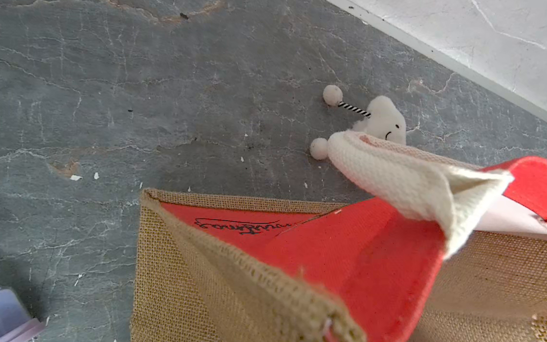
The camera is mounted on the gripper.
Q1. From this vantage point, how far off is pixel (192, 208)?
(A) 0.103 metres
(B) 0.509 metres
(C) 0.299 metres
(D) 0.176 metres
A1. C

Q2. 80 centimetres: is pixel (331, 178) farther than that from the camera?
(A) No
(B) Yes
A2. A

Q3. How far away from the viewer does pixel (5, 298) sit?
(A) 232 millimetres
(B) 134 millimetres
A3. A

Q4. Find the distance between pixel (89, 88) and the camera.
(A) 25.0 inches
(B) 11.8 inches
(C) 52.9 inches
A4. B

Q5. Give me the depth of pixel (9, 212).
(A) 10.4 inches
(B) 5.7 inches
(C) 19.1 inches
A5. A

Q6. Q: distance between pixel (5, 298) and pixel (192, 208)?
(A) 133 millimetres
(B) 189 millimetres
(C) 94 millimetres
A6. A

